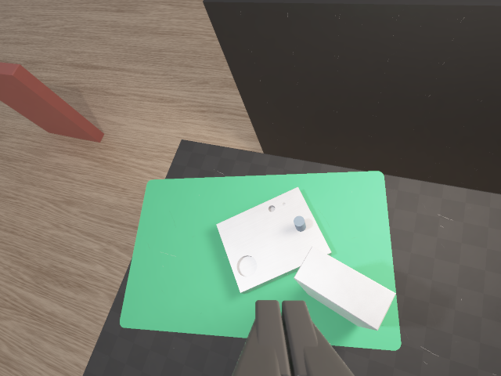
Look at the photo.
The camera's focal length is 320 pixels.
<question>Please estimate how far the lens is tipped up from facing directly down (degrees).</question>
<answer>26 deg</answer>
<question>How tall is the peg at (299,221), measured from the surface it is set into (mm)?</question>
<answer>39 millimeters</answer>
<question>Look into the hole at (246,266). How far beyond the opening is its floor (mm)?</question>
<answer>11 millimeters</answer>
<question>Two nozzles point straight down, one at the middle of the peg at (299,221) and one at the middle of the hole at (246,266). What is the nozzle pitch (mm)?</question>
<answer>129 millimeters</answer>
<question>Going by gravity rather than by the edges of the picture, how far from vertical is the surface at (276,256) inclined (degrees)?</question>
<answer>90 deg</answer>
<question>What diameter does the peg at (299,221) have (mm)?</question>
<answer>20 millimeters</answer>
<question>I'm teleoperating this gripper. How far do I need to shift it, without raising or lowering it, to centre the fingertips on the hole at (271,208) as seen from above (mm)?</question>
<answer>220 millimeters</answer>
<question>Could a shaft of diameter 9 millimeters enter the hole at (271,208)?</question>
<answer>yes</answer>
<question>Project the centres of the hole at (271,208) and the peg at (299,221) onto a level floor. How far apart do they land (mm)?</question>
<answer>70 millimeters</answer>
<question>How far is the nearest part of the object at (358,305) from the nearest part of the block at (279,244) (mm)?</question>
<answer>23 millimeters</answer>
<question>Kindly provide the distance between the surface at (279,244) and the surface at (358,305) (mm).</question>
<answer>283 millimeters</answer>
